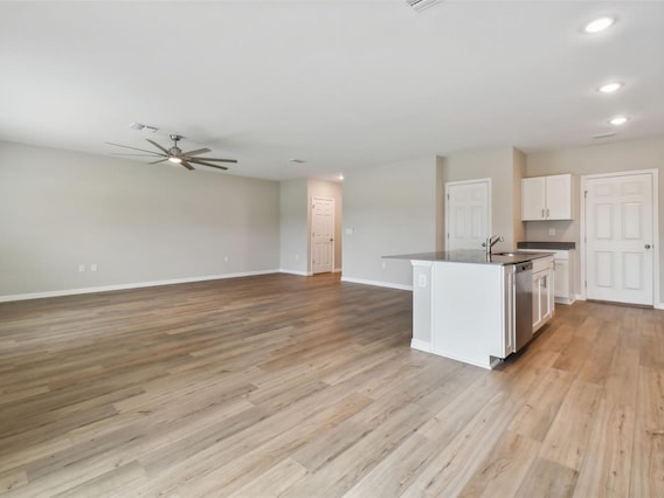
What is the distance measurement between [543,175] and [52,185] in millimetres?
8746

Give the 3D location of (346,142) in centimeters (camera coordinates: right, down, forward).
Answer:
(24, -174, 535)

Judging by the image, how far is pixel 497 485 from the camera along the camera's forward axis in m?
1.50

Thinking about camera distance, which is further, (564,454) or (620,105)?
(620,105)

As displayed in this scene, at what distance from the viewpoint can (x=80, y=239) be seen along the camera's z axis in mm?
6249

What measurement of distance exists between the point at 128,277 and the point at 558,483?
753 centimetres

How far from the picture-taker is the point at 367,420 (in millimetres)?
2041

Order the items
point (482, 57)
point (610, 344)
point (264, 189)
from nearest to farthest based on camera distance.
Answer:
point (482, 57) → point (610, 344) → point (264, 189)

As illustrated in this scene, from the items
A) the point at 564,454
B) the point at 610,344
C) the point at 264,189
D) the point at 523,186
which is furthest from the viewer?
the point at 264,189

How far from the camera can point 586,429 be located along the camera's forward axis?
1921mm

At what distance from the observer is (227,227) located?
8442 millimetres

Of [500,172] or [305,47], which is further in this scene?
[500,172]

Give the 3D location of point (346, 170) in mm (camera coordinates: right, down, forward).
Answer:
(340, -1846, 7696)

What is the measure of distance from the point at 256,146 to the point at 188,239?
10.7 feet

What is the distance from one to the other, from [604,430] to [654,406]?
600 millimetres

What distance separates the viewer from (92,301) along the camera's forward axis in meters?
5.63

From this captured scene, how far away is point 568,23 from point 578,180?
4.07m

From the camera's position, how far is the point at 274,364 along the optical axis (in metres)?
2.93

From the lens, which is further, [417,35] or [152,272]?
[152,272]

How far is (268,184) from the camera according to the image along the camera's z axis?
934 centimetres

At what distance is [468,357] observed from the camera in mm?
2952

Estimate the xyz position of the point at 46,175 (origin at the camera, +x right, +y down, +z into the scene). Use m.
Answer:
(-5.04, -1.29, 5.86)

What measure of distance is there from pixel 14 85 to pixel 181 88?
1.69 m
